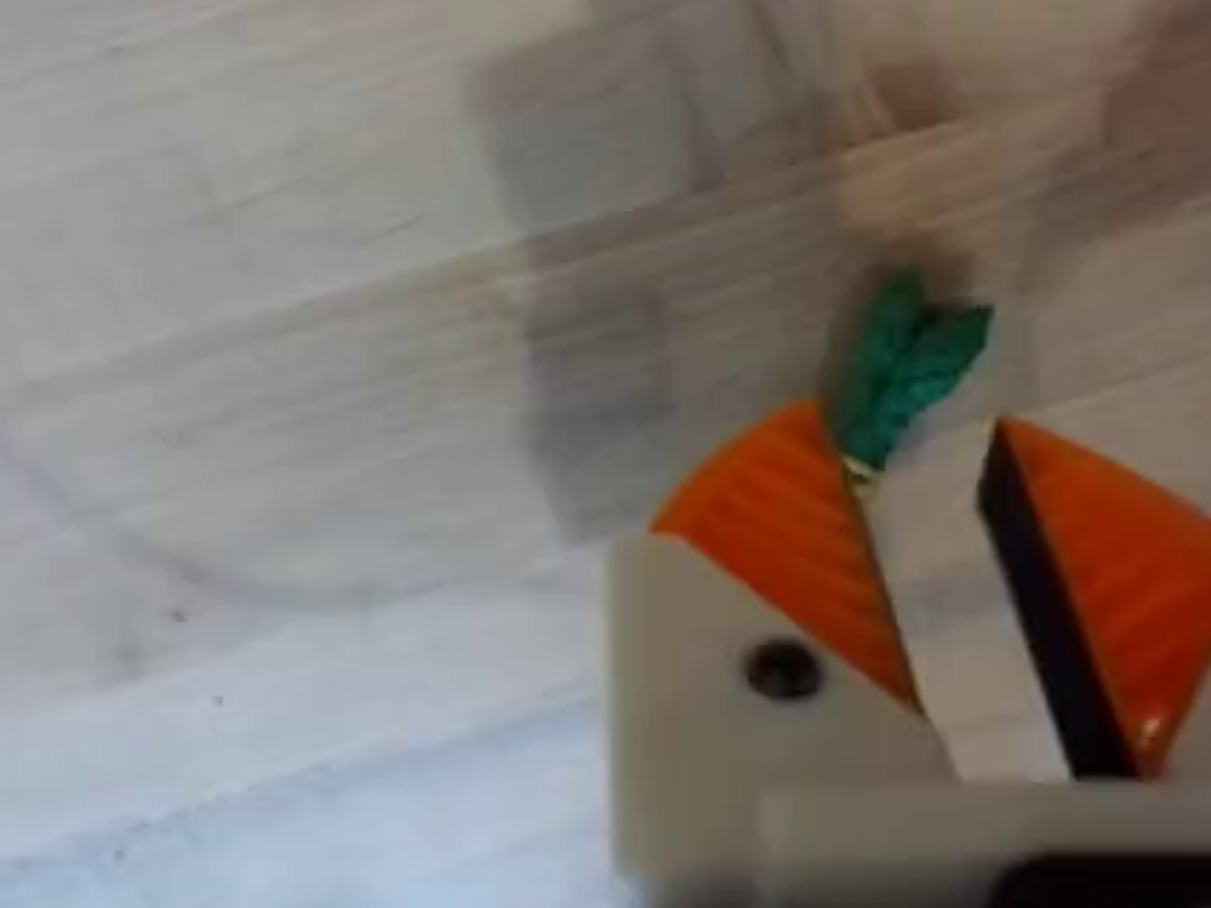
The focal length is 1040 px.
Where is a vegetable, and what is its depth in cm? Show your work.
Position in the image: (909, 369)
Edge pixels: (843, 349), (942, 400)
Apparent span = √((942 - 843)² + (400 - 349)²) = 111 px
Physical span ≈ 3.2 cm
Depth = focal length × physical span / apparent span = 1040 × 3.2 / 111 = 30.0 cm
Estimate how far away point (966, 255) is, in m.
0.295
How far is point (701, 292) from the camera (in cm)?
28.9
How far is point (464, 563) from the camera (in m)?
0.310
